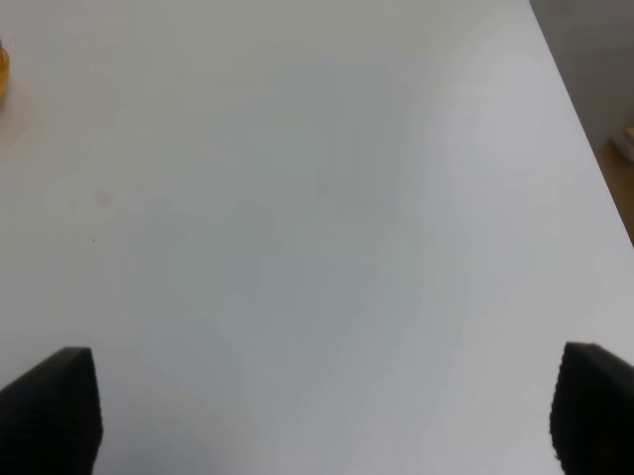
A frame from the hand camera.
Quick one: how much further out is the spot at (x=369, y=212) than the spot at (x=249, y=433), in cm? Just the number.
8.2

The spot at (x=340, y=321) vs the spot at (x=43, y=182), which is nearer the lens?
spot at (x=340, y=321)

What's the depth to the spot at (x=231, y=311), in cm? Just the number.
37.4

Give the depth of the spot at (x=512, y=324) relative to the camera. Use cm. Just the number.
36.8

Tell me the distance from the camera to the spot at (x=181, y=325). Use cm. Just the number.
36.9

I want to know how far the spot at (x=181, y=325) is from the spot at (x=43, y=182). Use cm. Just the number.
15.8

